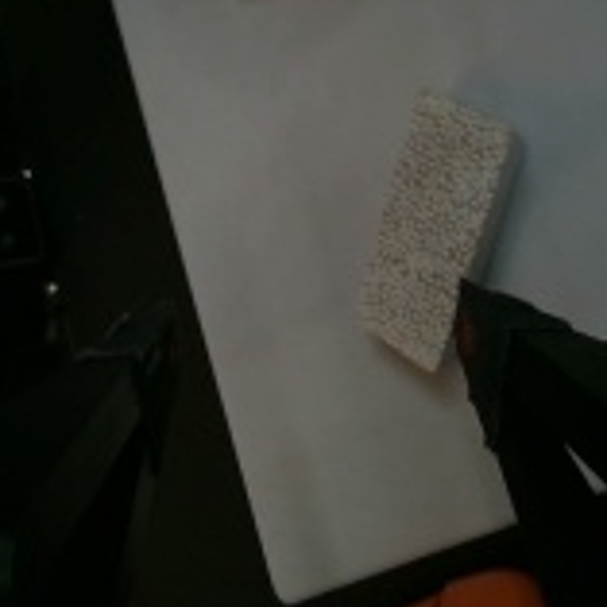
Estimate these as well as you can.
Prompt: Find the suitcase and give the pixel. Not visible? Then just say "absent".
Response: absent

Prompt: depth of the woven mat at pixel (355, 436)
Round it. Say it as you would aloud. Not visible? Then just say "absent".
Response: absent

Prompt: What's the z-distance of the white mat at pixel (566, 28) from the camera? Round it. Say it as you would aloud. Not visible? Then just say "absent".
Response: twenty-two centimetres

